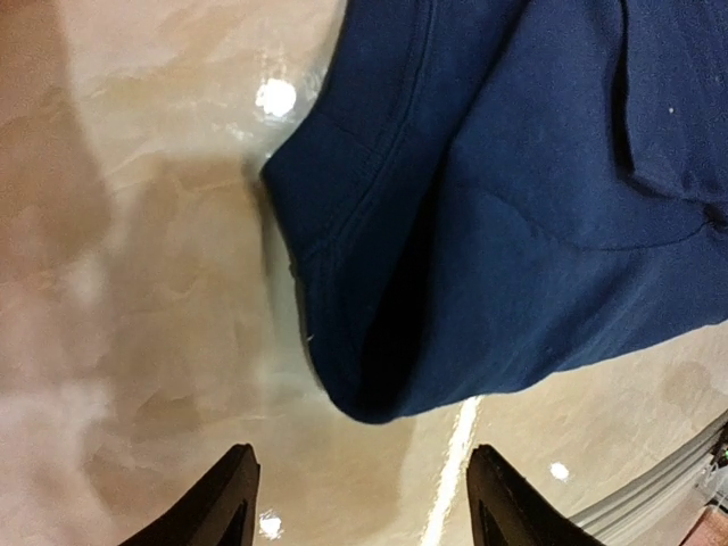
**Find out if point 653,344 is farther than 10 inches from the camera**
no

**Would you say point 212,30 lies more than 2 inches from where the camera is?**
yes

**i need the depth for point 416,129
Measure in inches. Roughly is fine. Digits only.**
4

